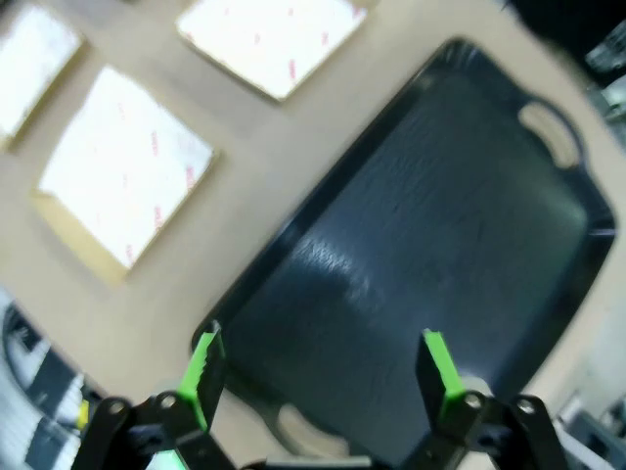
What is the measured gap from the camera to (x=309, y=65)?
0.287 meters

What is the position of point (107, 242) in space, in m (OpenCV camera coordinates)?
(-0.186, -0.001, 0.283)

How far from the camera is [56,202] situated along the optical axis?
0.277 m

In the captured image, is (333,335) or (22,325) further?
(22,325)

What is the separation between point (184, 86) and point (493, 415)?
0.320m

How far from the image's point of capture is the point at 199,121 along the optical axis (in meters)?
0.284

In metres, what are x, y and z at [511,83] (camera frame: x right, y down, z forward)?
(0.189, -0.154, 0.282)

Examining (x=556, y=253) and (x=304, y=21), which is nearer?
(x=304, y=21)

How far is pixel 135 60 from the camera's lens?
276 millimetres

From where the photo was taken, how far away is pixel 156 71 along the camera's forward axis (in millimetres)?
278

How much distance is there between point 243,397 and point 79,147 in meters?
0.272

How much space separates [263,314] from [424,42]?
296 millimetres

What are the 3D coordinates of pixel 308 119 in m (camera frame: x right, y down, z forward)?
(-0.005, -0.105, 0.292)

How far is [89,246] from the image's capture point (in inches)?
11.10

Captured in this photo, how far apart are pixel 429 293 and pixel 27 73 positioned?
18.74 inches

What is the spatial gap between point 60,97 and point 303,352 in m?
0.345

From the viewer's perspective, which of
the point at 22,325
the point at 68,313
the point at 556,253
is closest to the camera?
the point at 68,313

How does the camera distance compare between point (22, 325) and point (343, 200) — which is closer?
point (343, 200)

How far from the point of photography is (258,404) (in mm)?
284

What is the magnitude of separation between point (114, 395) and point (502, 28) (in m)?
0.561

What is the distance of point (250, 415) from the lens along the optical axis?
302 millimetres

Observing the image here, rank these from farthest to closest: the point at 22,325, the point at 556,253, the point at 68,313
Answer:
the point at 22,325, the point at 556,253, the point at 68,313

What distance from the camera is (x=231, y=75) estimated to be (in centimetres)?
28.5
